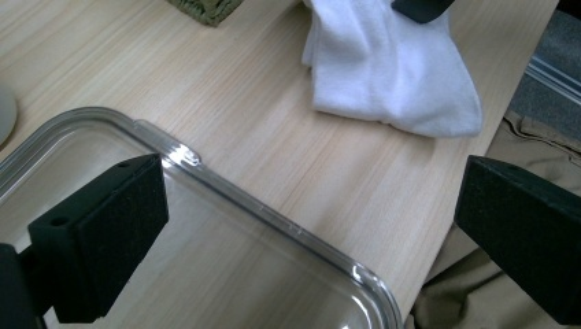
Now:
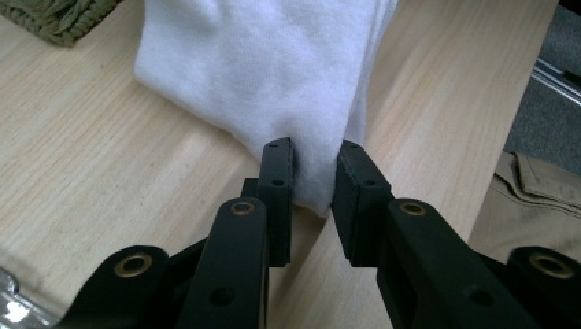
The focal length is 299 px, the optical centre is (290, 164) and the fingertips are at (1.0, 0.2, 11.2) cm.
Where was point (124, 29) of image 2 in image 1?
[247, 17]
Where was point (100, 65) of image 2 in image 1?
[234, 38]
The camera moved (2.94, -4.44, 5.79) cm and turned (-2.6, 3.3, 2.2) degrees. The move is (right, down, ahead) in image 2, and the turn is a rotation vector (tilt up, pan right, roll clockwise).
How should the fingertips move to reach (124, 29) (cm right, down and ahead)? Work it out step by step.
Match in image 1: (247, 17)
Lens distortion: small
Corrected for the turn = (247, 17) rotated by (2.6, -3.3, -2.2) degrees = (222, 0)
Parallax in x = 222 - 124 = 98 px
Pixels from centre = 222 - 290 = -68 px
Depth = (focal length × move right - pixels from centre × move ahead) / parallax = (299 × 2.94 - (-68) × 5.79) / 98 = (879.06 - (-393.72)) / 98 = 1272.78 / 98 = 13.0 cm
Right of the camera ≈ -7.3 cm
Down from the camera ≈ -6.0 cm
Offset = (right, down, depth) - fingertips = (-7.3, -6.0, 13.0) - (1.0, 0.2, 11.2) = (-8.3, -6.2, 1.8) cm
Between the fingers? no
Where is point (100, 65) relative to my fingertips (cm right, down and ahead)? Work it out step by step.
Match in image 1: (234, 38)
Lens distortion: small
Corrected for the turn = (234, 38) rotated by (2.6, -3.3, -2.2) degrees = (209, 23)
Parallax in x = 209 - 100 = 109 px
Pixels from centre = 209 - 290 = -81 px
Depth = (focal length × move right - pixels from centre × move ahead) / parallax = (299 × 2.94 - (-81) × 5.79) / 109 = (879.06 - (-468.99)) / 109 = 1348.05 / 109 = 12.4 cm
Right of the camera ≈ -8.0 cm
Down from the camera ≈ -4.2 cm
Offset = (right, down, depth) - fingertips = (-8.0, -4.2, 12.4) - (1.0, 0.2, 11.2) = (-9.0, -4.4, 1.2) cm
Between the fingers? no
